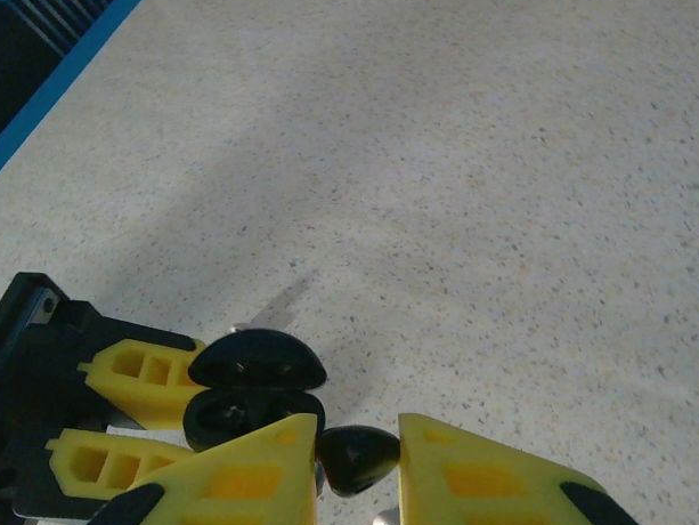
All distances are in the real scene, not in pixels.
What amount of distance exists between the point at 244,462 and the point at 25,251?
518 millimetres

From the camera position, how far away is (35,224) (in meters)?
0.487

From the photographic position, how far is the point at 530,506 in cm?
5.7

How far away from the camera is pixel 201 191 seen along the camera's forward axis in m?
0.431

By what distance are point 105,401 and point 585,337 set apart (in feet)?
0.842

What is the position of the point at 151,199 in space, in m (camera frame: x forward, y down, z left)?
(0.447, -0.063, 0.199)

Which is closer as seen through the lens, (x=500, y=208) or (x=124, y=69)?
(x=500, y=208)

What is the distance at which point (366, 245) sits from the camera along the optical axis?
13.61 inches

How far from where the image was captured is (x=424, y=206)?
346 mm

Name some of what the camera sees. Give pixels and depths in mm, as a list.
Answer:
- black curved earbud (360,458): 83 mm

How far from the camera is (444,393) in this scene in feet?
0.915

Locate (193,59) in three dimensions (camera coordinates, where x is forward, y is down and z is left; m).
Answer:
(0.541, -0.245, 0.189)

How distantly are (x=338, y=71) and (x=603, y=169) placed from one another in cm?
26.7

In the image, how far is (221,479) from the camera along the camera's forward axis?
0.070 metres

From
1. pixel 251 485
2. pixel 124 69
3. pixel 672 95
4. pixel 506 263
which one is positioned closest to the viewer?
pixel 251 485

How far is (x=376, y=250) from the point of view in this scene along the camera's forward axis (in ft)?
1.121

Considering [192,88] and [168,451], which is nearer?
[168,451]

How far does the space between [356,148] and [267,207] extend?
3.68 inches
